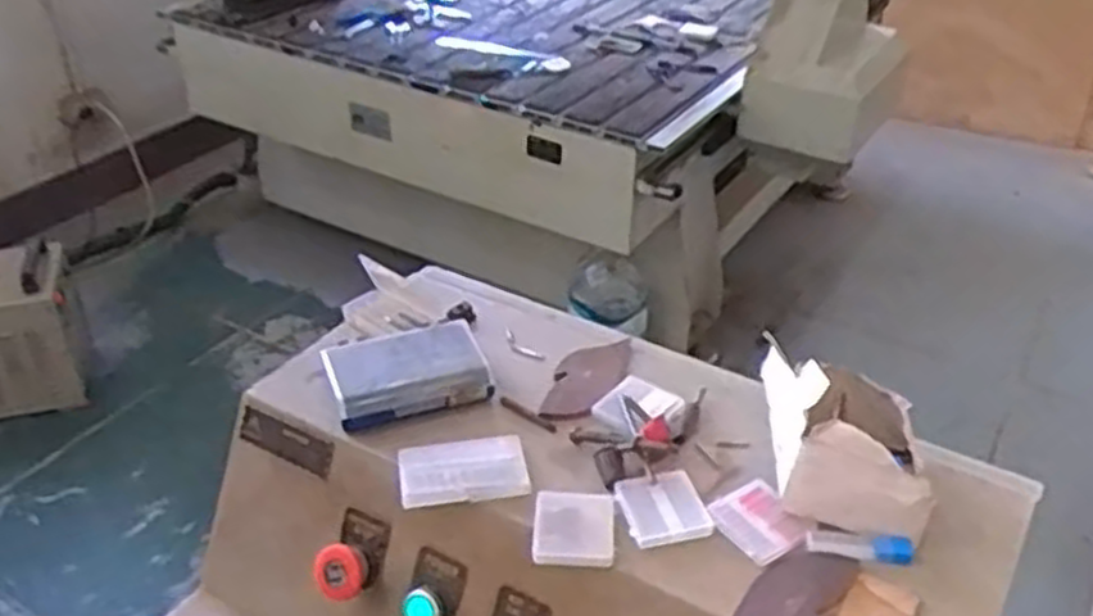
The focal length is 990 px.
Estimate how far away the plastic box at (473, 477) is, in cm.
69.9
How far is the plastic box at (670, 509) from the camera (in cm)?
66.6
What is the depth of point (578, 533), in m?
0.650
